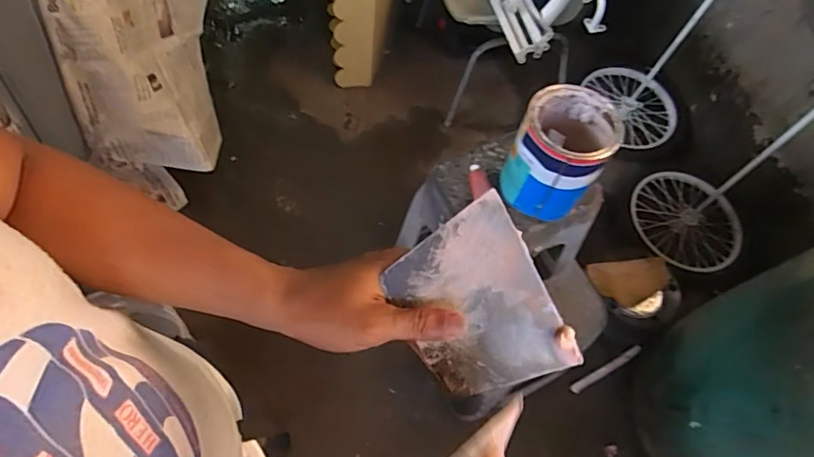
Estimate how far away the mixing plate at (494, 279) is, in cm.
36.7
